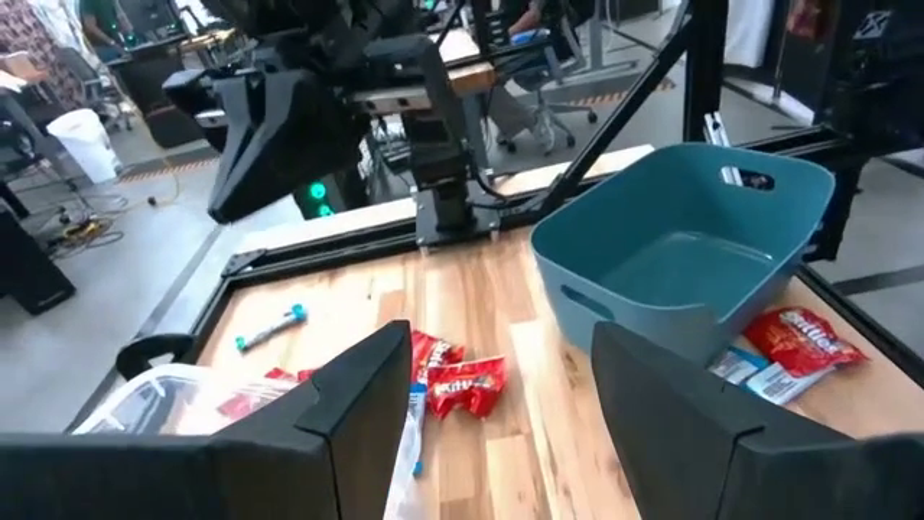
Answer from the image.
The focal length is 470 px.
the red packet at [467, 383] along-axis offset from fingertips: 11.7 inches.
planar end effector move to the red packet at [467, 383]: 0.4 inches left and 8.3 inches down.
